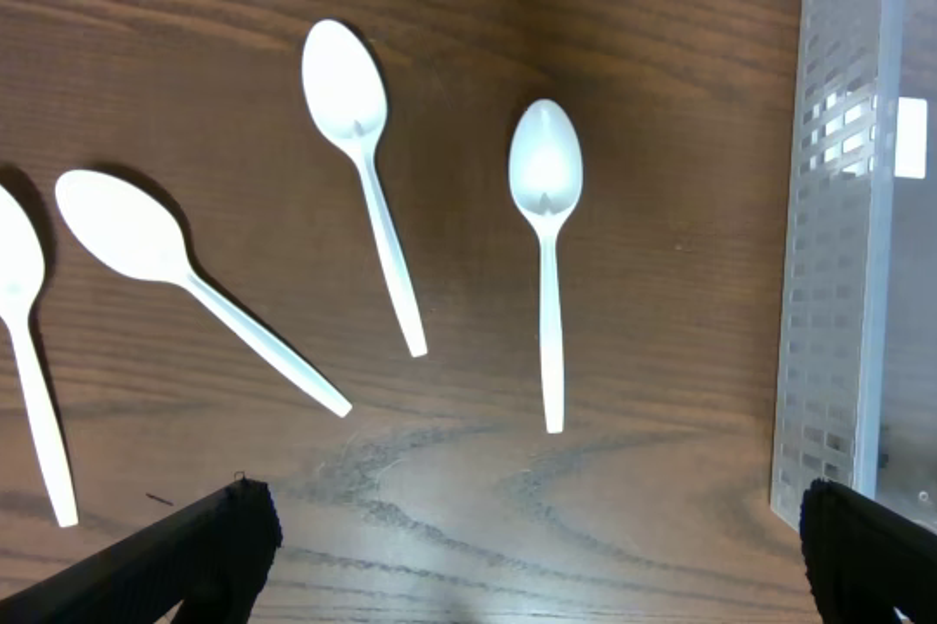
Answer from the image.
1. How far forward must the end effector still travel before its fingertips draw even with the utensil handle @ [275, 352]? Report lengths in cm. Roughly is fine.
17 cm.
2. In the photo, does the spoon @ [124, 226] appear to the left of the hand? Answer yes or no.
Yes.
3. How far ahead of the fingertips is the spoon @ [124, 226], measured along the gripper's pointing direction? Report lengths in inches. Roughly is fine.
7 in.
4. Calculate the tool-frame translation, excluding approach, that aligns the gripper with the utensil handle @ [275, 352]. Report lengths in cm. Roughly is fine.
13 cm left, then 7 cm down.
